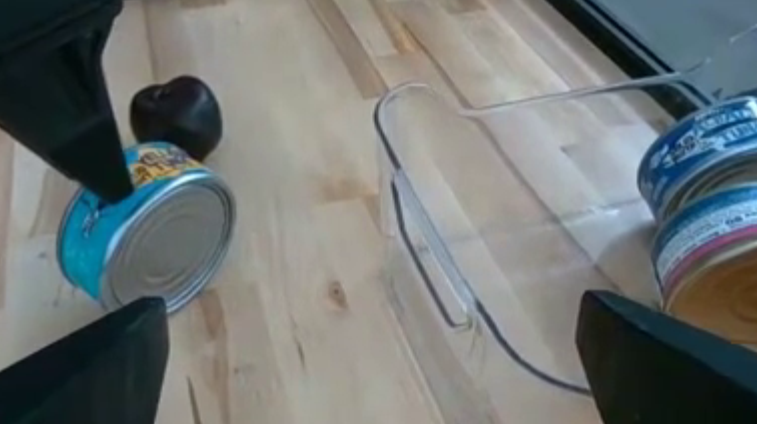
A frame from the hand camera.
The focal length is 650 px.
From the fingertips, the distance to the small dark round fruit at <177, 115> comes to 30.4 centimetres.
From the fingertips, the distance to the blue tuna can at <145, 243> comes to 20.4 centimetres.
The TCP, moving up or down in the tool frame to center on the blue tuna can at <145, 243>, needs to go 5.7 centimetres down.
